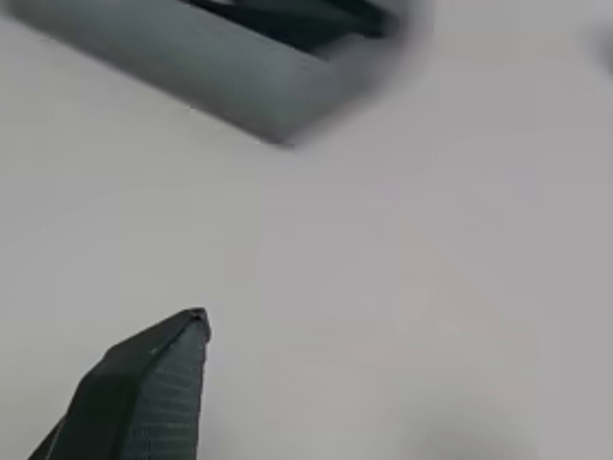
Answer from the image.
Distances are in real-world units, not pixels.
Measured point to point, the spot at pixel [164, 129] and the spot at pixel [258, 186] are 4.5 cm apart.
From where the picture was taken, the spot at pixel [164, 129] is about 31.8 cm away.
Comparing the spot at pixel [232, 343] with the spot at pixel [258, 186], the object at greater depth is the spot at pixel [258, 186].
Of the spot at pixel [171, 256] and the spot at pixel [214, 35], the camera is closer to the spot at pixel [171, 256].
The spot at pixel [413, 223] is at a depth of 29.6 cm.
